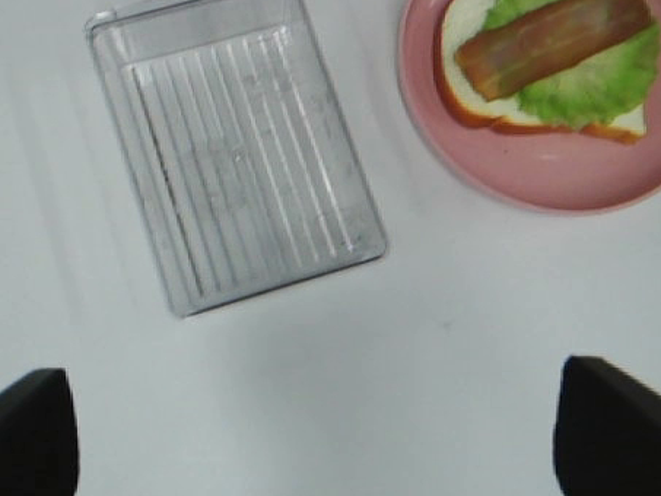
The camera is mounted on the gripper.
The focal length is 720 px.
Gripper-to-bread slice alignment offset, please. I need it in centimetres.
10.6 right, 3.3 up

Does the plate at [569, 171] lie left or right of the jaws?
right

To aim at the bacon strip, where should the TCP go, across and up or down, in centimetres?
15.8 right, 2.0 up

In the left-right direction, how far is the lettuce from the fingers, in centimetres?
18.6 right

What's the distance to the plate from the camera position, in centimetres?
47.6

